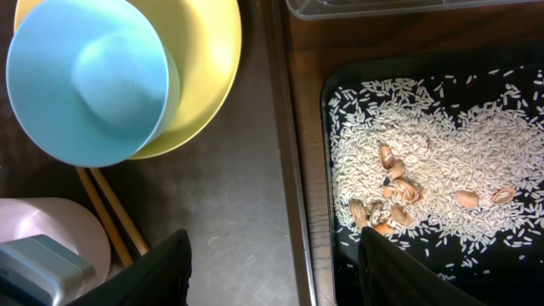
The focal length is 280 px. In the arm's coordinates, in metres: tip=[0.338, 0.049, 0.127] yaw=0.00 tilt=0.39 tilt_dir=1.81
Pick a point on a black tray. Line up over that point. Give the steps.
Black tray: pixel (505, 287)
Spot straight below the gripper: (285, 185)
Error right in the image: about 0.174 m
Error up in the image: about -0.076 m
Image right, in the arm's axes = (cos(yaw), sin(yaw)) = (cos(0.00), sin(0.00)) = (1.000, 0.000)
Image up, in the arm's axes = (-sin(yaw), cos(yaw)) = (0.000, 1.000)
Move = error right * image right + error up * image up = 0.174 * (1.000, 0.000) + (-0.076) * (0.000, 1.000) = (0.174, -0.076) m
Target = tip + move = (0.338, 0.049) + (0.174, -0.076) = (0.512, -0.027) m
Length of the move = sqrt(0.174^2 + (-0.076)^2) = 0.190 m
Already lined up (within 0.02 m)? 0.190 >= 0.02, so no
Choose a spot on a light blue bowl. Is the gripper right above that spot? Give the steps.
Light blue bowl: pixel (91, 71)
Spot straight below the gripper: (285, 185)
Error right in the image: about -0.166 m
Error up in the image: about 0.095 m
Image right, in the arm's axes = (cos(yaw), sin(yaw)) = (cos(0.00), sin(0.00)) = (1.000, 0.000)
Image up, in the arm's axes = (-sin(yaw), cos(yaw)) = (0.000, 1.000)
Move = error right * image right + error up * image up = -0.166 * (1.000, 0.000) + 0.095 * (0.000, 1.000) = (-0.166, 0.095) m
Target = tip + move = (0.338, 0.049) + (-0.166, 0.095) = (0.172, 0.144) m
Length of the move = sqrt((-0.166)^2 + 0.095^2) = 0.191 m
Lined up (within 0.02 m)? 0.191 >= 0.02, so no
